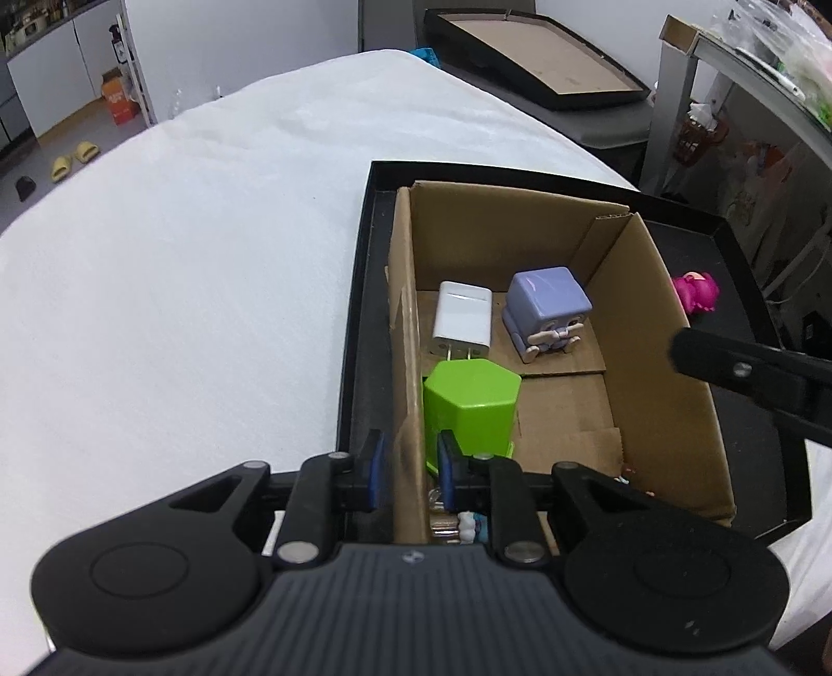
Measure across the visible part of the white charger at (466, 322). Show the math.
Real size ≈ 3.4 cm
Edges: (435, 317), (490, 326)
Apparent size = √((490 − 435)² + (326 − 317)²) = 56 px
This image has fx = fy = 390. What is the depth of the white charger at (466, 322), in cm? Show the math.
Depth = focal length × real size ÷ apparent size = 390 × 3.4 ÷ 56 = 23.7 cm
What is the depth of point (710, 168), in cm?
58.8
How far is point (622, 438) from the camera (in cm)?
21.9
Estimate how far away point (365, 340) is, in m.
0.255
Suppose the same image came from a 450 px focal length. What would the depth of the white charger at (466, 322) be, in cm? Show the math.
Depth = focal length × real size ÷ apparent size = 450 × 3.4 ÷ 56 = 27.3 cm
